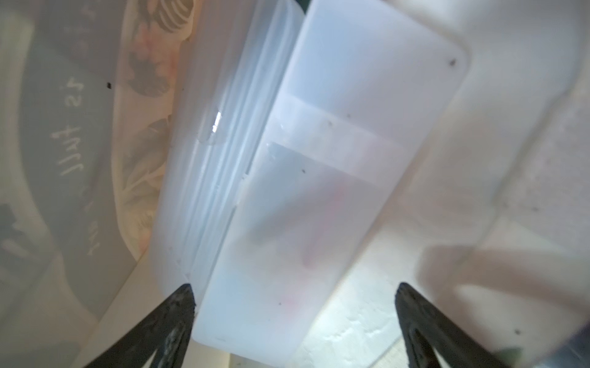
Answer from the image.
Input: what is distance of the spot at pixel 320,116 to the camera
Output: 9.3 centimeters.
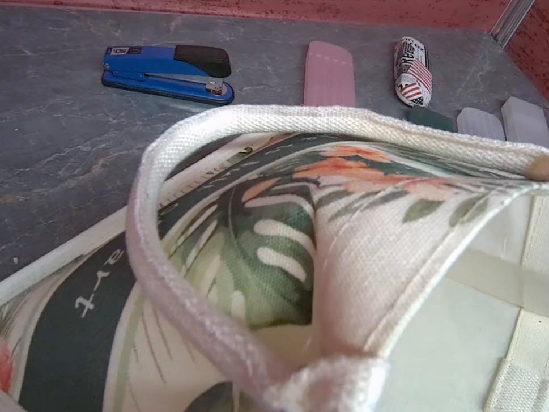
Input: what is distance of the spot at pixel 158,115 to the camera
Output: 49.7 centimeters.
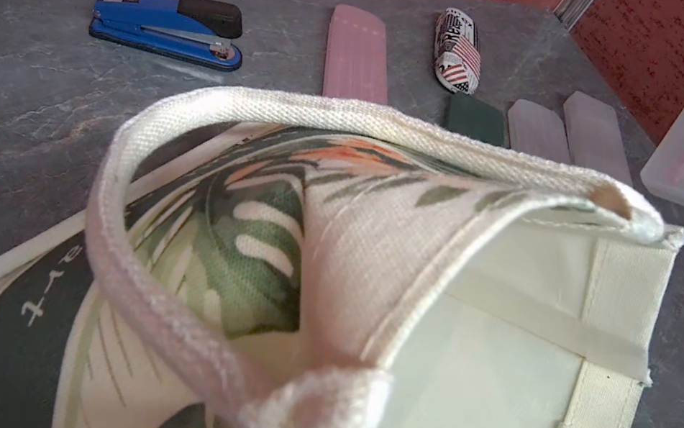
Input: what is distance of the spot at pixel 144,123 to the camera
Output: 14.3 centimeters.
